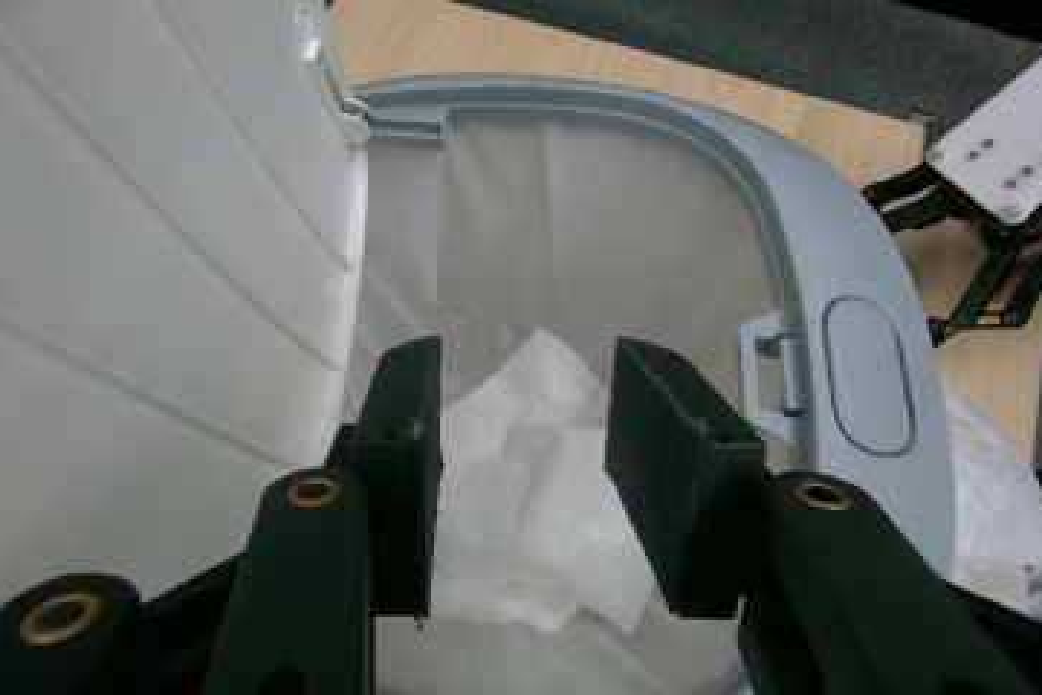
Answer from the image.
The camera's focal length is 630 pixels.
Operator: First claim: the white tissue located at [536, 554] is nearer the camera than the lid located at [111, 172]. Second claim: the lid is nearer the camera than the white tissue. Which is true, the first claim or the second claim?
Robot: The second claim.
Operator: If someone said the lid is to the right of the white tissue in this photo, would they be wrong?
Robot: Yes.
Operator: Shove the lid away from the white tissue: does it go left or right in this picture?
Robot: Left.
Operator: If a gradient fades the image to black at its top edge, which of the lid or the white tissue would be dimmed more?
Robot: The lid.
Operator: A gripper starting at the camera moves straight at a fixed speed. Which of the grey oval button located at [869, 392] or the lid takes more time to reach?
Robot: The grey oval button.
Operator: If a scanner read this picture from top to bottom, which of the grey oval button located at [869, 392] or the lid would get scanned last?
Robot: The grey oval button.
